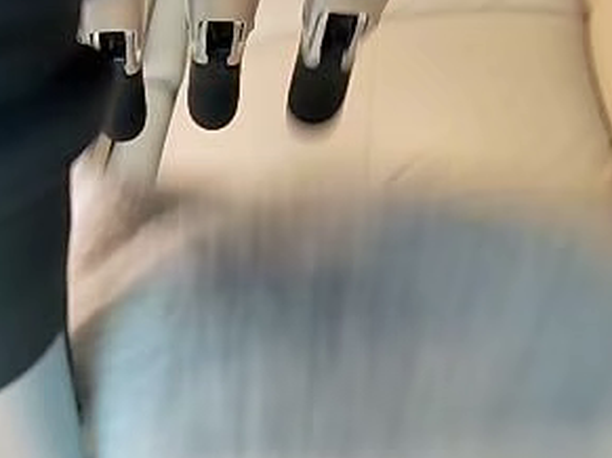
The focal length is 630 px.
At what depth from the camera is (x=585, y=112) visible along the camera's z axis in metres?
0.574

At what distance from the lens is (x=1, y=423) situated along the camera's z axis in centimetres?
6.5

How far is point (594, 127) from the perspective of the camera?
0.568m

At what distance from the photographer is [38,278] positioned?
0.207ft

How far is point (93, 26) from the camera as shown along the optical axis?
0.116 metres

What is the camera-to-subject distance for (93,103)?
0.196ft

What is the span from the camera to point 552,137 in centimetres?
56.4

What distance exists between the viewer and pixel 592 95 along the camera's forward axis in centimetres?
58.3
